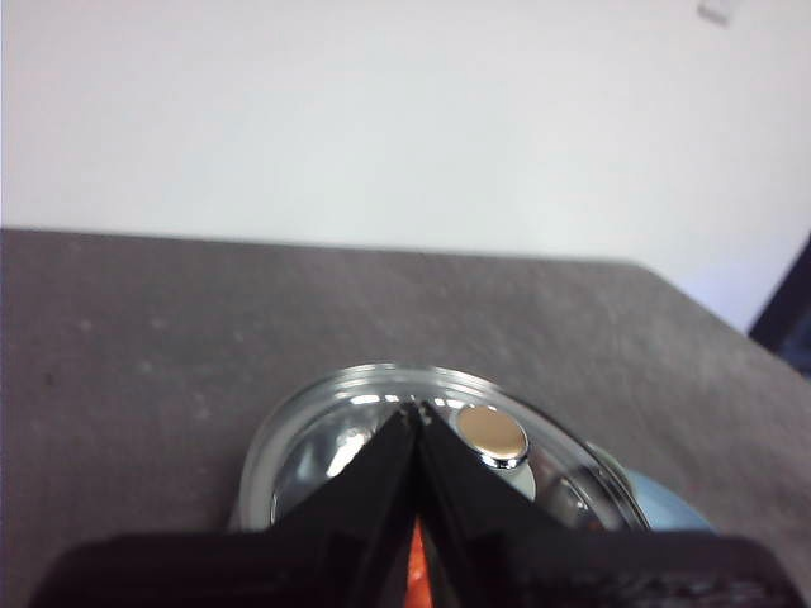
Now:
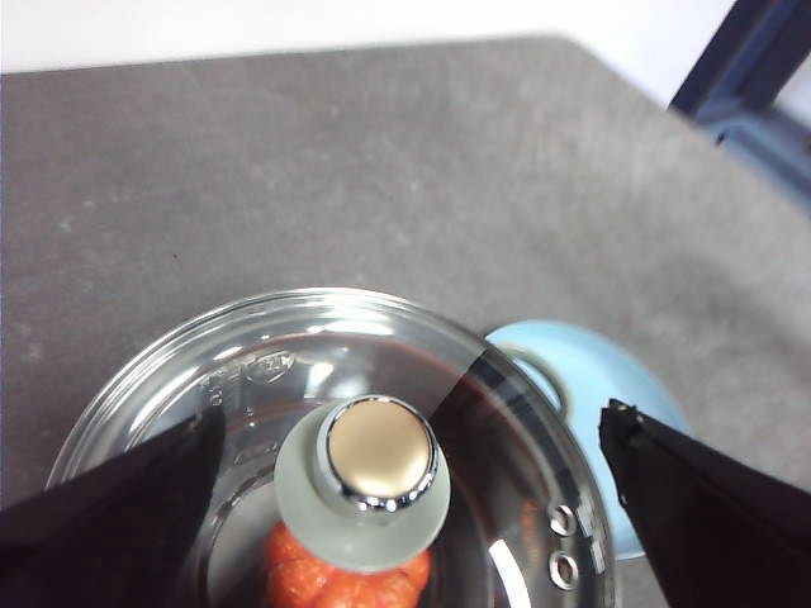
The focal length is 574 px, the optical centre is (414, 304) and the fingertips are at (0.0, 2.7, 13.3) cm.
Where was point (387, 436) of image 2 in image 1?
[494, 428]
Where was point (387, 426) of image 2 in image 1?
[494, 423]
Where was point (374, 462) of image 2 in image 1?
[487, 441]
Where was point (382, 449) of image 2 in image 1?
[492, 434]
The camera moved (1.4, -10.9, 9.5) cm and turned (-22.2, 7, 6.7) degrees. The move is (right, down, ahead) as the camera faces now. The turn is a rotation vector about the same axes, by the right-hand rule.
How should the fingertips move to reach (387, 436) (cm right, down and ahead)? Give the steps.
In image 1: (494, 428)
Lens distortion: small
With the camera's turn undone = (494, 428) rotated by (22.2, -7, -6.7) degrees = (423, 197)
Disparity in y = 197 - 436 = -239 px
Pixels from centre = 197 - 304 = -107 px
Depth = (focal length * move down - pixels from centre * move ahead) / disparity = (574 * (-10.9) - (-107) * 9.5) / (-239) = (-6256.6 - (-1016.5)) / (-239) = -5240.1 / (-239) = 21.9 cm
Right of the camera = (x - centre x) * depth / focal length = (387 - 414) * 21.9 / 574 = -1.0 cm
Down from the camera = (y - centre y) * depth / focal length = (436 - 304) * 21.9 / 574 = 5.0 cm
From the fingertips = (right, down, depth) - fingertips = (-1.0, 5.0, 21.9) - (0.0, 2.7, 13.3) = (-1.0, 2.3, 8.6) cm
Would the fingertips close on that exact spot? no
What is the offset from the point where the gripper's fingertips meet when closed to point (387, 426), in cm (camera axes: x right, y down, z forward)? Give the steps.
In image 1: (494, 423)
Lens distortion: small
With the camera's turn undone = (494, 423) rotated by (22.2, -7, -6.7) degrees = (423, 192)
Disparity in y = 192 - 426 = -234 px
Pixels from centre = 192 - 304 = -112 px
Depth = (focal length * move down - pixels from centre * move ahead) / disparity = (574 * (-10.9) - (-112) * 9.5) / (-234) = (-6256.6 - (-1064)) / (-234) = -5192.6 / (-234) = 22.2 cm
Right of the camera = (x - centre x) * depth / focal length = (387 - 414) * 22.2 / 574 = -1.0 cm
Down from the camera = (y - centre y) * depth / focal length = (426 - 304) * 22.2 / 574 = 4.7 cm
From the fingertips = (right, down, depth) - fingertips = (-1.0, 4.7, 22.2) - (0.0, 2.7, 13.3) = (-1.0, 2.0, 8.9) cm
Would the fingertips close on that exact spot? no
